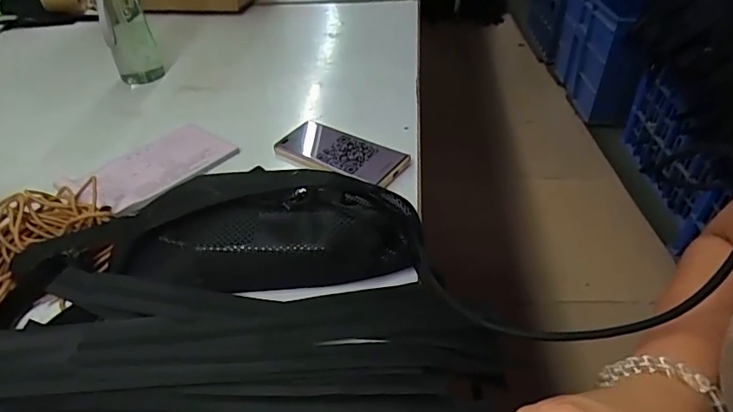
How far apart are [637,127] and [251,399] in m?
1.870

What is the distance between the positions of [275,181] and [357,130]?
0.640m

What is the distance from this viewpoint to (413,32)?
104.1 centimetres

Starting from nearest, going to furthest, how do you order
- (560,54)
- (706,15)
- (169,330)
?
1. (169,330)
2. (706,15)
3. (560,54)

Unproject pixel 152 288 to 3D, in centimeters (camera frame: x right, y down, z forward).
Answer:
(-18.9, 7.3, 41.6)

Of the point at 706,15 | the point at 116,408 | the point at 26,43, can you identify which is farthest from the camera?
the point at 706,15

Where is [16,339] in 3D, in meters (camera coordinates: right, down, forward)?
(-0.283, 0.108, 0.377)

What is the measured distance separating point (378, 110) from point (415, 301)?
30.40 inches

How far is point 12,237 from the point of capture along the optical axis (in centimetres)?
46.5

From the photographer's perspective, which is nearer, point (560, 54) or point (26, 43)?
point (26, 43)

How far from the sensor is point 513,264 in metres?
2.086

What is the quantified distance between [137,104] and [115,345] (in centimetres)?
51.4

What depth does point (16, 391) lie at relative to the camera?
349 mm

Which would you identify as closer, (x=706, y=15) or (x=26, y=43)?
(x=26, y=43)

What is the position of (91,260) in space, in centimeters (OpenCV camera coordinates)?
(-26.9, 5.4, 46.1)

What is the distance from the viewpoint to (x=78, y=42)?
1005 millimetres

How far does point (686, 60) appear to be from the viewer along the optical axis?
116.7 cm

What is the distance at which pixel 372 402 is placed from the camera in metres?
0.349

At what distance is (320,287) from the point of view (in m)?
0.441

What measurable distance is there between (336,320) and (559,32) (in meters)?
2.515

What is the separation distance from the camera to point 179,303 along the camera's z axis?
41.4 cm

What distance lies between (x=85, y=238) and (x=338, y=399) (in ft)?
0.996
